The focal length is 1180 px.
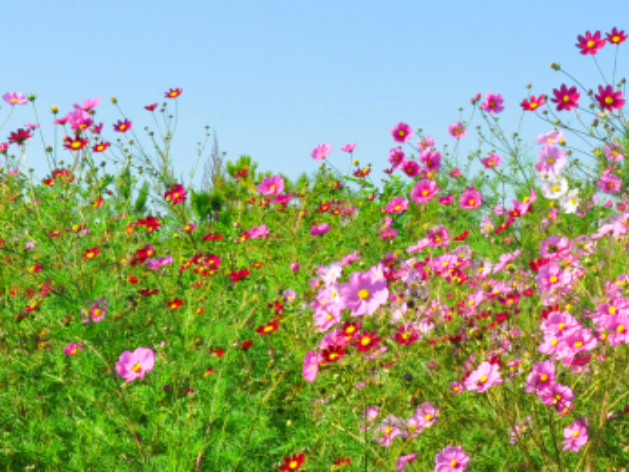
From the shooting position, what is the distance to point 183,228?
5.05 meters

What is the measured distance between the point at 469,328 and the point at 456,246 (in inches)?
41.5

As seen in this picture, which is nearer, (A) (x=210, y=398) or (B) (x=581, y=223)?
(A) (x=210, y=398)

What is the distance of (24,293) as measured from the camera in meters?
3.84

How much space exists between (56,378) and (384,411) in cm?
92

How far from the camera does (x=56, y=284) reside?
380 cm

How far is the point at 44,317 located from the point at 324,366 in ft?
3.57

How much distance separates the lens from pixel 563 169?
356 cm

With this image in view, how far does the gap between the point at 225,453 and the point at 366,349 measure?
43 cm

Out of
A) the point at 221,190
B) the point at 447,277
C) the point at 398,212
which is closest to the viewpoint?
the point at 447,277

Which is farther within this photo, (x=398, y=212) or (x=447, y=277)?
(x=398, y=212)

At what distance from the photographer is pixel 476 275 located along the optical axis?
10.6 feet

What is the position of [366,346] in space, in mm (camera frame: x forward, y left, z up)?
(2642, -117, -243)

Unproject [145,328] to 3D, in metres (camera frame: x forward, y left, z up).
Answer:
(3.57, 0.49, -0.27)

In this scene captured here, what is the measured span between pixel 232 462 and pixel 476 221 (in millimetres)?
2237

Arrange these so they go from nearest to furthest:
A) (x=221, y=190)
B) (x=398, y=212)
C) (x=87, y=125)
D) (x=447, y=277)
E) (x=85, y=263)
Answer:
(x=447, y=277)
(x=85, y=263)
(x=87, y=125)
(x=398, y=212)
(x=221, y=190)

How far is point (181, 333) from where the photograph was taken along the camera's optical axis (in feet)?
11.9

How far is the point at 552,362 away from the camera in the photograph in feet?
8.06

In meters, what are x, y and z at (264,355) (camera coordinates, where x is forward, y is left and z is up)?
(3.82, 0.15, -0.38)

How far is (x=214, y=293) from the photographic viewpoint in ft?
14.1

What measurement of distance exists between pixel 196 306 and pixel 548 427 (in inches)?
66.2

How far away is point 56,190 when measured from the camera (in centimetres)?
455

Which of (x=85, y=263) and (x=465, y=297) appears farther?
(x=85, y=263)
